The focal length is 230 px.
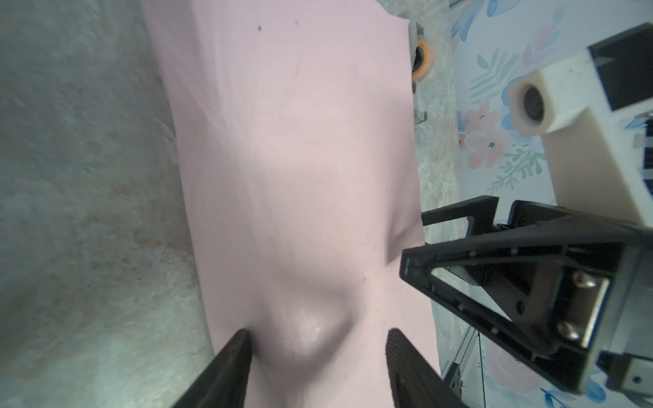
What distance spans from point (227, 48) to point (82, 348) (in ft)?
0.44

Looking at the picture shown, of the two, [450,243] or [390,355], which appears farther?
[450,243]

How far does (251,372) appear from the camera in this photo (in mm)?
92

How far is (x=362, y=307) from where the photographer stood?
0.385ft

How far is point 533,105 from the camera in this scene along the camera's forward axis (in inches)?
5.09

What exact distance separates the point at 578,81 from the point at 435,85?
386 millimetres

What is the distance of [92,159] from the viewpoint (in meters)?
0.11

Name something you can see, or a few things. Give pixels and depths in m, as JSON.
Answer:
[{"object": "paper", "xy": [300, 177], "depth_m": 0.082}, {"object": "tape dispenser", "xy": [422, 58], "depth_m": 0.263}]

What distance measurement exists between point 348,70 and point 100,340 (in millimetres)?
161

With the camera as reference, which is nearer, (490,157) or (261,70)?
(261,70)

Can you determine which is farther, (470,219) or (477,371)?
(477,371)

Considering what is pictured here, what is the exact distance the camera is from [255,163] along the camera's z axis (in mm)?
71

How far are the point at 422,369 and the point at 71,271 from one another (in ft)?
0.48

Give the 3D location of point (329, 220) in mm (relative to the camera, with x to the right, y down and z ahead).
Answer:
(3, 5, 94)

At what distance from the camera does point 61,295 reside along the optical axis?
0.10 meters

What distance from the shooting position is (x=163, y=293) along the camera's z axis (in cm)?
12.5

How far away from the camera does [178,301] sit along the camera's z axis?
0.13 meters

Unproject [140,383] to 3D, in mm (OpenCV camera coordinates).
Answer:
(-92, 83, 116)
